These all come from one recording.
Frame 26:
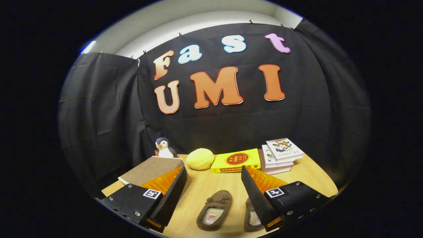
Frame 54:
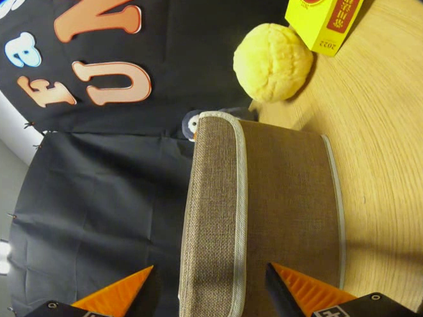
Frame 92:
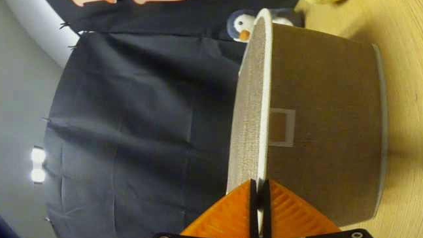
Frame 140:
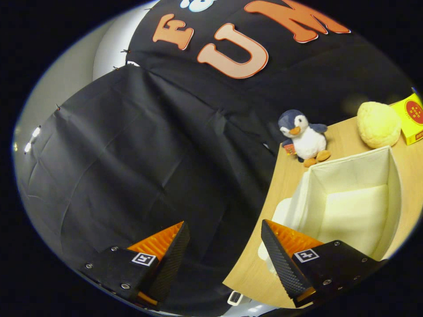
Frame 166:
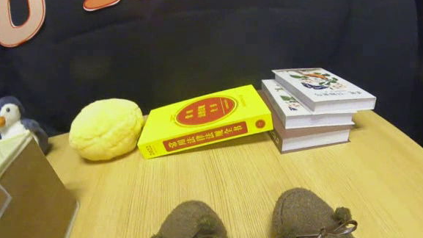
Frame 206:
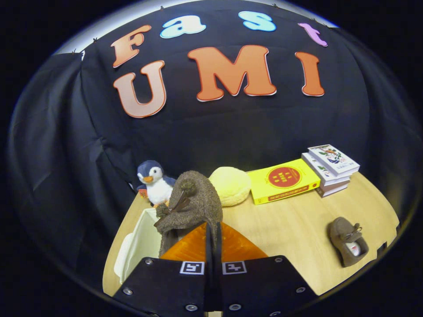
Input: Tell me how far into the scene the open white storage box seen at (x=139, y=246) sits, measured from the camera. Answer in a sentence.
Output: Relative to the camera, the open white storage box seen at (x=139, y=246) sits at a depth of 0.239 m.
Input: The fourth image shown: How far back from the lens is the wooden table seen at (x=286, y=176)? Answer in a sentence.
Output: The z-distance from the camera to the wooden table seen at (x=286, y=176) is 0.555 m.
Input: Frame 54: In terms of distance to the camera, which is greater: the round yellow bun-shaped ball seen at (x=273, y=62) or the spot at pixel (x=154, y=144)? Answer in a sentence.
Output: Between the round yellow bun-shaped ball seen at (x=273, y=62) and the spot at pixel (x=154, y=144), the more distant from the lens is the spot at pixel (x=154, y=144).
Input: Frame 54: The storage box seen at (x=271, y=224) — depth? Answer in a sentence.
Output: The camera sees the storage box seen at (x=271, y=224) at a depth of 0.186 m.
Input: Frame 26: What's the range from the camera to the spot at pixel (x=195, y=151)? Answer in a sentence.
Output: The distance between the camera and the spot at pixel (x=195, y=151) comes out to 0.585 m.
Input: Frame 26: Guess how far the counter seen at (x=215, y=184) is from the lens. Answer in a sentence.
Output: The distance between the camera and the counter seen at (x=215, y=184) comes out to 0.426 m.
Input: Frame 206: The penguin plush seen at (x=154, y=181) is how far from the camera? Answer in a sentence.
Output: The estimated depth of the penguin plush seen at (x=154, y=181) from the camera is 0.508 m.
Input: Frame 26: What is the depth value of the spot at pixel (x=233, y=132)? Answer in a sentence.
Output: The spot at pixel (x=233, y=132) has a depth from the camera of 0.791 m.
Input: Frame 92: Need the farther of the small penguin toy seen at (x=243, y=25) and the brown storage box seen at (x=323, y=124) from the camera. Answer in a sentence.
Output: Between the small penguin toy seen at (x=243, y=25) and the brown storage box seen at (x=323, y=124), the greater distance from the camera belongs to the small penguin toy.
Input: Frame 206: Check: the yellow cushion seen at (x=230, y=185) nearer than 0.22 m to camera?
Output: nope
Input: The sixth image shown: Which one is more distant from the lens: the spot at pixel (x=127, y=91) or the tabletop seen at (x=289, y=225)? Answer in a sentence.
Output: Seen from the camera, of the spot at pixel (x=127, y=91) and the tabletop seen at (x=289, y=225) the further one is the spot at pixel (x=127, y=91).
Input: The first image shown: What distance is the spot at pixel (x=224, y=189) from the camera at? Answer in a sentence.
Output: From where the picture was taken, the spot at pixel (x=224, y=189) is about 0.385 m away.
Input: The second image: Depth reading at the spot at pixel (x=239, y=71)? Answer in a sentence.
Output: Measured from the camera, the spot at pixel (x=239, y=71) is 0.328 m away.
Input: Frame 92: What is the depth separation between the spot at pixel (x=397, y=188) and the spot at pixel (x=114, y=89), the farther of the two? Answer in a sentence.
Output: Relative to the spot at pixel (x=397, y=188), the spot at pixel (x=114, y=89) is further back by 0.968 m.
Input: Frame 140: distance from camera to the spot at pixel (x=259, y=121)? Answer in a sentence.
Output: Relative to the camera, the spot at pixel (x=259, y=121) sits at a depth of 0.798 m.
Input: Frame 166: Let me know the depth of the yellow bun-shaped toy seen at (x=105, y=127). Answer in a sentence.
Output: The distance from the camera to the yellow bun-shaped toy seen at (x=105, y=127) is 0.433 m.
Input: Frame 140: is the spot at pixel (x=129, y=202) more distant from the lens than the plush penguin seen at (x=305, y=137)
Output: yep
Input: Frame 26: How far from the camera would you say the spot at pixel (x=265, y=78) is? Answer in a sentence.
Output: The camera depth at the spot at pixel (x=265, y=78) is 0.643 m.
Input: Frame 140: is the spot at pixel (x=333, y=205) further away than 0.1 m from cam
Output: yep
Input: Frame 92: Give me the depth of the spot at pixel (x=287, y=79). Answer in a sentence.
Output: The camera is separated from the spot at pixel (x=287, y=79) by 0.187 m.
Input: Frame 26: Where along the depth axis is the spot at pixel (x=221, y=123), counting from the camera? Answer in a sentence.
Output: The spot at pixel (x=221, y=123) is at a depth of 0.802 m.
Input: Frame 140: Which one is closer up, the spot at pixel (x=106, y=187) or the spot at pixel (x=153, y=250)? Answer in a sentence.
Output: Of the spot at pixel (x=106, y=187) and the spot at pixel (x=153, y=250), nearest the camera position is the spot at pixel (x=153, y=250).
